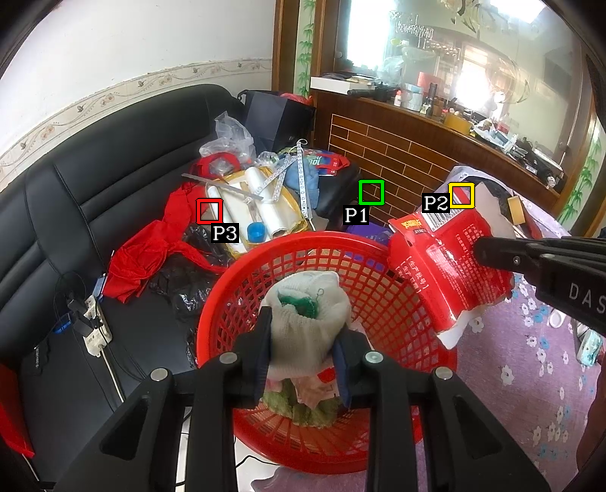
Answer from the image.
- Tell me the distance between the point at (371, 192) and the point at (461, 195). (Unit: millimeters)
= 955
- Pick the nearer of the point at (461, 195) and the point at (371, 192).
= point at (461, 195)
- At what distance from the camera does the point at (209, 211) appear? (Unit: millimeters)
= 697
